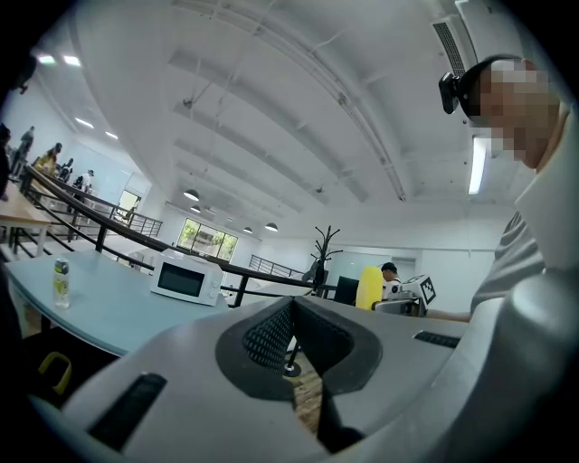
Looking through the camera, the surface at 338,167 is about ten feet away.
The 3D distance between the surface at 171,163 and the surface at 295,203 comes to eighteen feet.
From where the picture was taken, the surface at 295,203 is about twenty feet away.
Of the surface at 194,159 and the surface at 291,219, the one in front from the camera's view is the surface at 194,159.
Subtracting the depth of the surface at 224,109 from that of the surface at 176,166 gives seven feet.
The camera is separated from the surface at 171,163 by thirteen feet.
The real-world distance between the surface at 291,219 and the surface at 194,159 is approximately sixteen feet.
